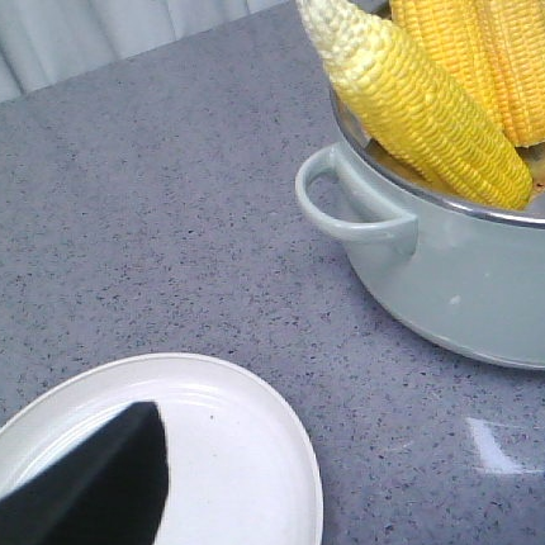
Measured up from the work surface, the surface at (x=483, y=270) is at 102 millimeters.
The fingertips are 220 millimeters off the work surface.
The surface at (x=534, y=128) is 80 millimeters above the work surface.
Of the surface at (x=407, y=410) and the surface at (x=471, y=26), the surface at (x=471, y=26) is higher.
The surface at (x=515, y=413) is 0 millimeters above the work surface.
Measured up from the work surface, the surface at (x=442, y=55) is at 132 millimeters.
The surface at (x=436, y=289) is 77 millimeters above the work surface.
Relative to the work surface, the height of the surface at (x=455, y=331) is 50 millimeters.
